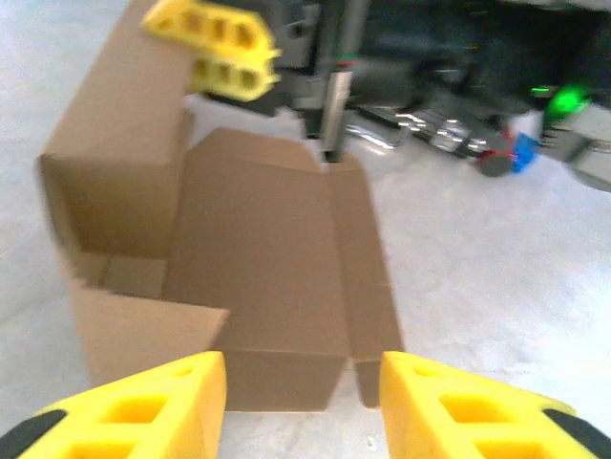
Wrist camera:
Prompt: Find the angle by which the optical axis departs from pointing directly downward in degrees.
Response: 37°

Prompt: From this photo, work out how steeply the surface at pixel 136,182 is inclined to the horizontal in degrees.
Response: 69°

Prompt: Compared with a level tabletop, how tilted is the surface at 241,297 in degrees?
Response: 1°

